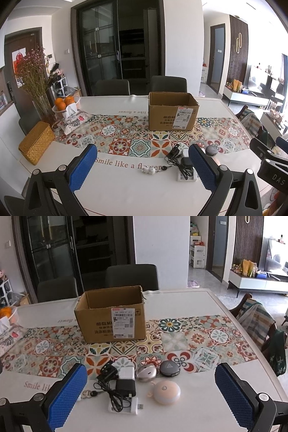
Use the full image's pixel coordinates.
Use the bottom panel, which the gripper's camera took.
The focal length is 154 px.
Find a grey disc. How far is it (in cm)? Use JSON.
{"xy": [168, 368], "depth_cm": 42.7}
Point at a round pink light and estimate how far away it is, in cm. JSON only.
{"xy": [167, 392], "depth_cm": 35.7}
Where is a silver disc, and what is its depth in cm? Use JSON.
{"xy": [146, 373], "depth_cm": 41.7}
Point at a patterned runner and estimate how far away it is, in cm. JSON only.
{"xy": [211, 337], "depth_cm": 56.0}
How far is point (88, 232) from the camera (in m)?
3.04
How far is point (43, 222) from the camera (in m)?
1.26
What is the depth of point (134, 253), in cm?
155.1
